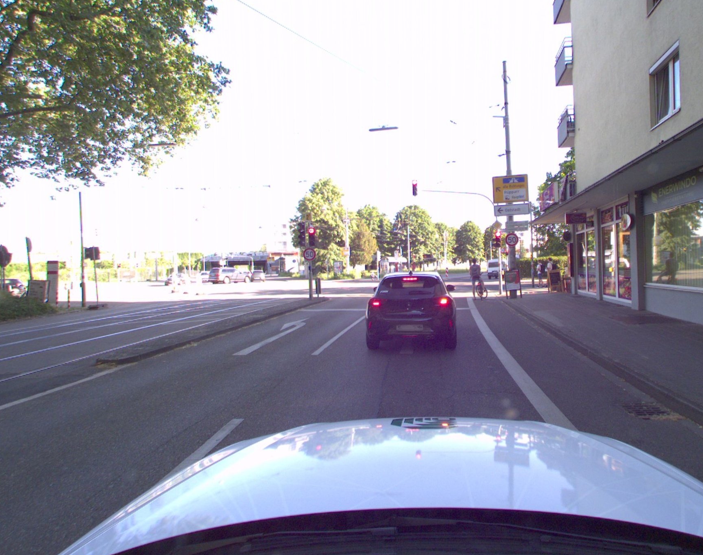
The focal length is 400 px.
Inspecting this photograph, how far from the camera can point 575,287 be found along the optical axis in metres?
15.2

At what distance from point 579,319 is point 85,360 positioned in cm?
988

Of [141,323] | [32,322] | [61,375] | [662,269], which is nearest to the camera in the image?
[61,375]

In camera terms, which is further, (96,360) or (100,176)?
(100,176)

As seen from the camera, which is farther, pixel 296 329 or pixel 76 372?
pixel 296 329

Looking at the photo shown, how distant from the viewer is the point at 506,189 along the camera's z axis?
16491 millimetres

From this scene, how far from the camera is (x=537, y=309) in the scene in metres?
11.3

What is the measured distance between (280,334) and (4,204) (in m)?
19.1

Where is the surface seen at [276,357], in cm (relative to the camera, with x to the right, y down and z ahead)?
(-119, 134, 715)

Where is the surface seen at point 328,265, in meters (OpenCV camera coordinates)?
(-2.91, -1.75, 61.17)

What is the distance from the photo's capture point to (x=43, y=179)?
2647 centimetres

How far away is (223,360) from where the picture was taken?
7151mm

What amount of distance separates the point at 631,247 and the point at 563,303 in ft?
9.93

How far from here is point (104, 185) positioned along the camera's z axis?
24015mm

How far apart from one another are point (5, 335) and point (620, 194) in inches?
659

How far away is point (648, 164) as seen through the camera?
672 centimetres

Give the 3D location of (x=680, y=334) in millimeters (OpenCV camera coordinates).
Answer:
(5912, 1017, 6224)

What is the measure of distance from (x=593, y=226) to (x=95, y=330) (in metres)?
15.7

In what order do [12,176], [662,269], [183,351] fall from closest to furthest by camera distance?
[183,351] → [662,269] → [12,176]

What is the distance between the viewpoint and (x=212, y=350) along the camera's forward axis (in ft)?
26.6

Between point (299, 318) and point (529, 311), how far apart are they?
707 centimetres

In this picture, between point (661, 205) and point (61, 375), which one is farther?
point (661, 205)

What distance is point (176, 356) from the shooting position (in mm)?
7662
